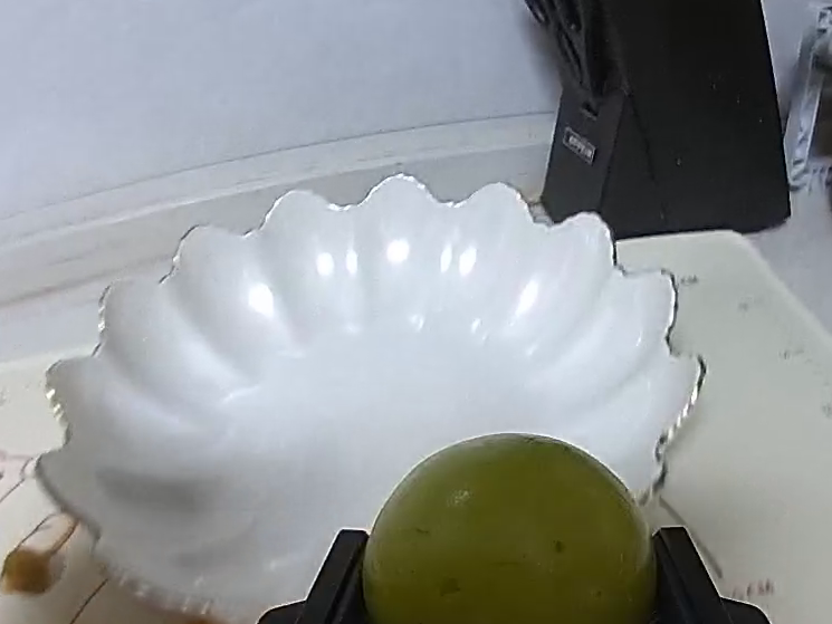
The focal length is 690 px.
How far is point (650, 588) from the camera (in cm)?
10.0
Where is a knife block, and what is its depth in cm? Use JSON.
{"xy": [665, 142], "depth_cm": 41.1}
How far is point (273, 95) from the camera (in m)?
0.435
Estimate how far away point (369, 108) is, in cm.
46.5
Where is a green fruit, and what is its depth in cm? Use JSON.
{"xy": [509, 570], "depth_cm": 9.3}
